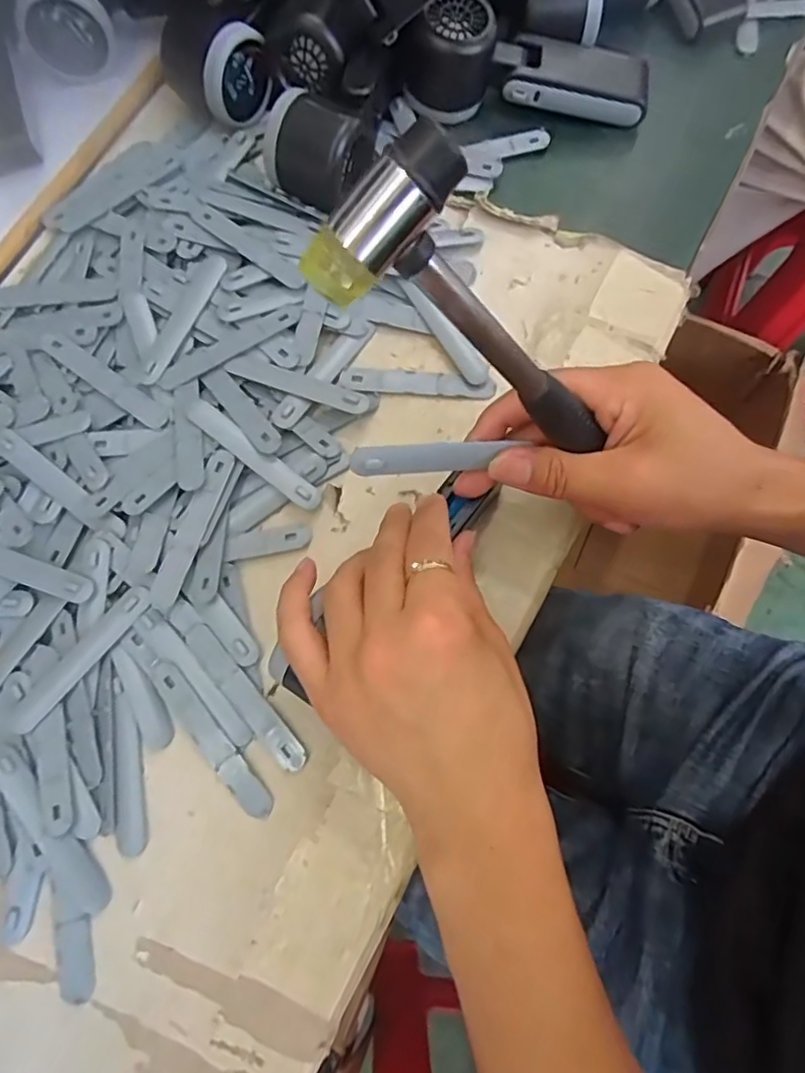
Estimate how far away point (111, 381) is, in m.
0.360
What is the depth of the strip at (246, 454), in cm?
34.6
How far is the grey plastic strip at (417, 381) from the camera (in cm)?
37.1
